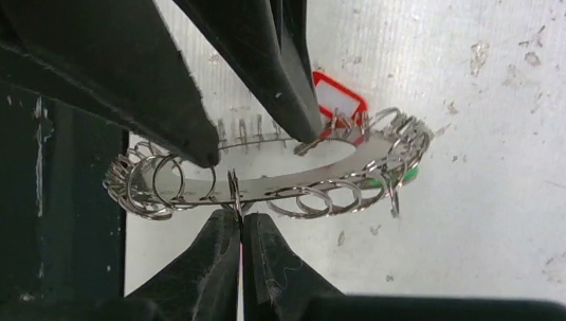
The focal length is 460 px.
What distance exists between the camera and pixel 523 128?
30.5 cm

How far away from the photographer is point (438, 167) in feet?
1.027

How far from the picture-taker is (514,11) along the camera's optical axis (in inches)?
11.46

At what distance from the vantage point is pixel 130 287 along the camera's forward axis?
344mm

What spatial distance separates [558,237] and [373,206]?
0.123 meters

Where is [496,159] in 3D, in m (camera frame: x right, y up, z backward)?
(0.139, 0.001, -0.310)

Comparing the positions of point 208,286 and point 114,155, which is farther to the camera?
point 114,155

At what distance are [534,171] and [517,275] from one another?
74mm

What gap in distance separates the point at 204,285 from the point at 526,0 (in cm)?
28.9

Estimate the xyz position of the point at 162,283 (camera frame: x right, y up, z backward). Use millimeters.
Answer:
(-23, -23, -84)

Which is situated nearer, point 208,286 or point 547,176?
point 208,286

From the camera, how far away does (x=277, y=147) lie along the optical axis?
12.23 inches

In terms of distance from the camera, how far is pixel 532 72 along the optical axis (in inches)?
11.72

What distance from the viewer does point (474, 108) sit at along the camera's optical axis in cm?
30.4

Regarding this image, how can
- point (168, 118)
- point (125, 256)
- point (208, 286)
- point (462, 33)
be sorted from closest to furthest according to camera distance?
point (208, 286), point (168, 118), point (462, 33), point (125, 256)

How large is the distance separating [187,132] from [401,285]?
0.816 ft

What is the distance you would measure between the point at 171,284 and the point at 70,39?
5.2 cm

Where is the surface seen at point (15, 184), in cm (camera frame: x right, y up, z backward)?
(-20.2, -1.8, -33.1)

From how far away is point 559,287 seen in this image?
32.5 cm

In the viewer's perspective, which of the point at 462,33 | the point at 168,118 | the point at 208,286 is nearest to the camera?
the point at 208,286

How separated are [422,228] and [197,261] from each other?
0.253m

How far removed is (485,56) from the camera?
297mm
